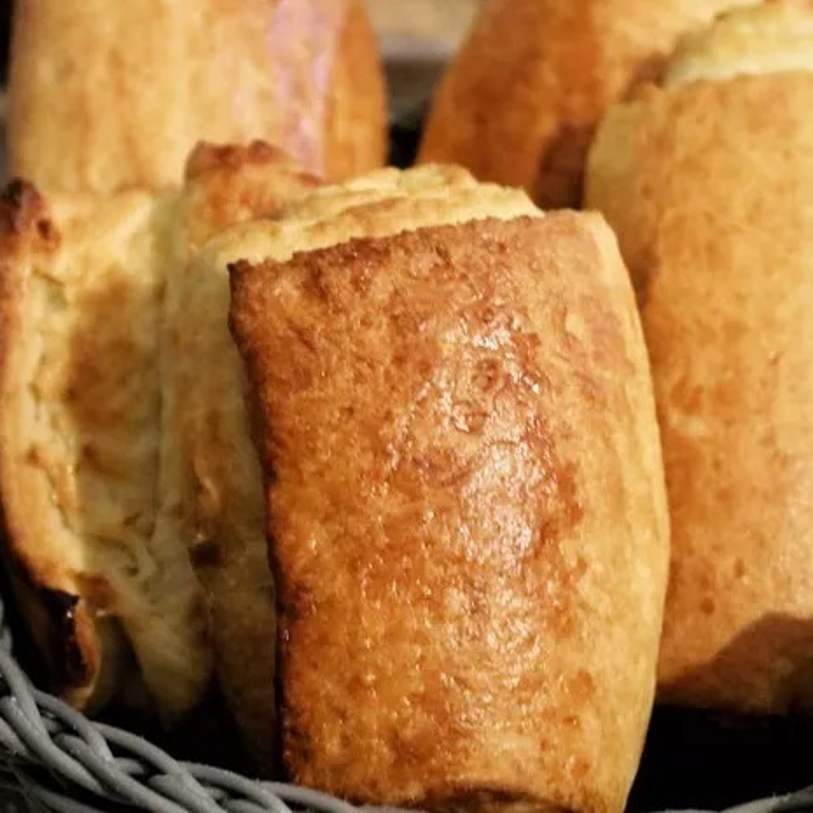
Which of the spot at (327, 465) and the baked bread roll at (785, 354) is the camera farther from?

baked bread roll at (785, 354)

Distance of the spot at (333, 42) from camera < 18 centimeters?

No.

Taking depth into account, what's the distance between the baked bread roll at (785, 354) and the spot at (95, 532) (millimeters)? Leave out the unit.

104

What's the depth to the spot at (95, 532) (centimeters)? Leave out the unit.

29.8

